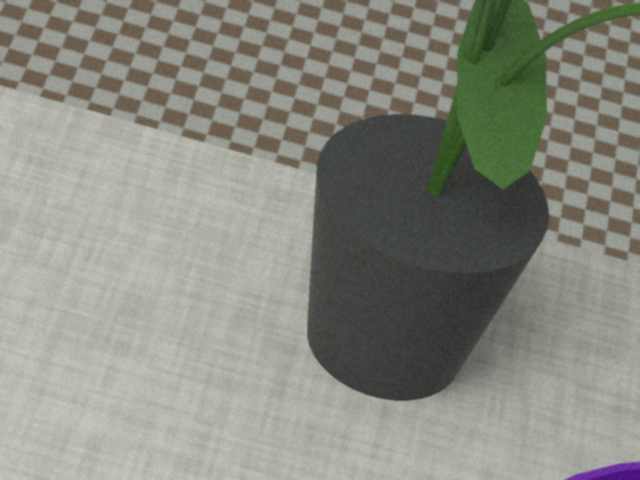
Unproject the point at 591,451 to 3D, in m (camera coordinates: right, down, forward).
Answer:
(0.097, 0.076, 0.850)

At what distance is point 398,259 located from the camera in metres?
0.790

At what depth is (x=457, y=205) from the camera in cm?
81.8

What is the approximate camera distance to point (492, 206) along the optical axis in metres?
0.821

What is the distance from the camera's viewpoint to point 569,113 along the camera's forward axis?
2506 millimetres

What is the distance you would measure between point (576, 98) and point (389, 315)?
1745 millimetres

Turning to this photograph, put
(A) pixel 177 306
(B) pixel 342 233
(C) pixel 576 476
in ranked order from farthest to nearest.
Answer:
(A) pixel 177 306 → (B) pixel 342 233 → (C) pixel 576 476

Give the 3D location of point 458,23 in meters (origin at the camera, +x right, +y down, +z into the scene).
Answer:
(0.151, -0.236, 2.586)

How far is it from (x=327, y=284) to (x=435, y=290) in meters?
0.045

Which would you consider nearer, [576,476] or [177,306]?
[576,476]

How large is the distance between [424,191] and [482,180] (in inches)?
0.95

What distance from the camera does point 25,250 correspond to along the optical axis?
2.837 feet

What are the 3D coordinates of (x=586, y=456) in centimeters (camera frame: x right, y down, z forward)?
(9.5, 7.7, 84.7)

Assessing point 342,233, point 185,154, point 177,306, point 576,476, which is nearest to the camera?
point 576,476

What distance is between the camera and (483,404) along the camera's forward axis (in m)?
0.856

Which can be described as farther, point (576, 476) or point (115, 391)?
point (115, 391)

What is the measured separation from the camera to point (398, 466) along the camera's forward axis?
82.4 cm

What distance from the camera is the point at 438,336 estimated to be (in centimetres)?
81.9

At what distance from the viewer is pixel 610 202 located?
94.78 inches

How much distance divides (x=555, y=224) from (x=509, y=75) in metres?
1.597

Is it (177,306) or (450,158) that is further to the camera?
(177,306)

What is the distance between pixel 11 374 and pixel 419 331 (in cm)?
14.1

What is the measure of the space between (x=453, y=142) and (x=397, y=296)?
0.182ft
